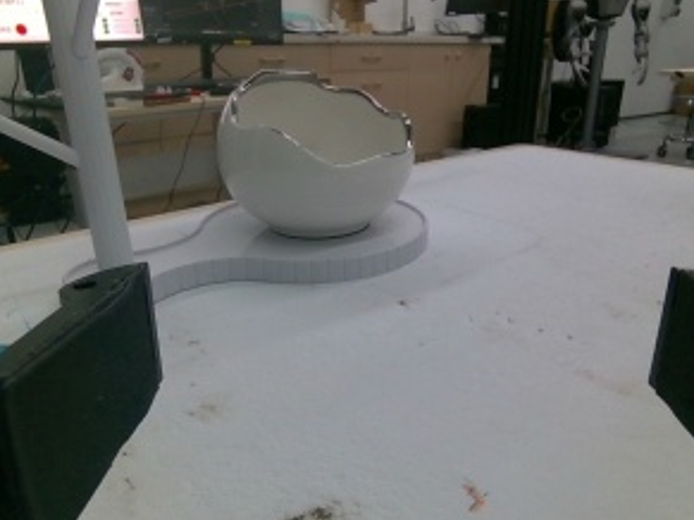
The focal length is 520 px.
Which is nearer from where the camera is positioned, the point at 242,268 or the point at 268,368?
the point at 268,368

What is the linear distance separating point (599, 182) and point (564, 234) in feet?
0.630

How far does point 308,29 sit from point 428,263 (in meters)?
2.698

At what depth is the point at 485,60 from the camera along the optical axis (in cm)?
330.4

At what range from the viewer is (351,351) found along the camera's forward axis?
9.74 inches

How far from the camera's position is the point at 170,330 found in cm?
26.6

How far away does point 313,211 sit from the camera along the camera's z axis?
32.3cm

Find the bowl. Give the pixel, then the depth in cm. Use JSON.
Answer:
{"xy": [313, 170], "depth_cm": 30.7}

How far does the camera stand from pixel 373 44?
281.2 cm

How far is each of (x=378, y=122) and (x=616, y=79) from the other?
148.73 inches

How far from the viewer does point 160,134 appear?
1.869 metres

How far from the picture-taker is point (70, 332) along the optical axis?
6.7 centimetres

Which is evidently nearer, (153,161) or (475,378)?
(475,378)

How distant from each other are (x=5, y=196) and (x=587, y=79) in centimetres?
323.9

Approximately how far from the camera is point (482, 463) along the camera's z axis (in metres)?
0.180

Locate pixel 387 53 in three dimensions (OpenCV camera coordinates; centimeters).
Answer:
(22.7, -115.6, 288.7)

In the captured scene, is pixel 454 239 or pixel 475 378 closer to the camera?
pixel 475 378

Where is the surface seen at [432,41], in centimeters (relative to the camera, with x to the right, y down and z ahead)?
(50.3, -128.0, 301.7)
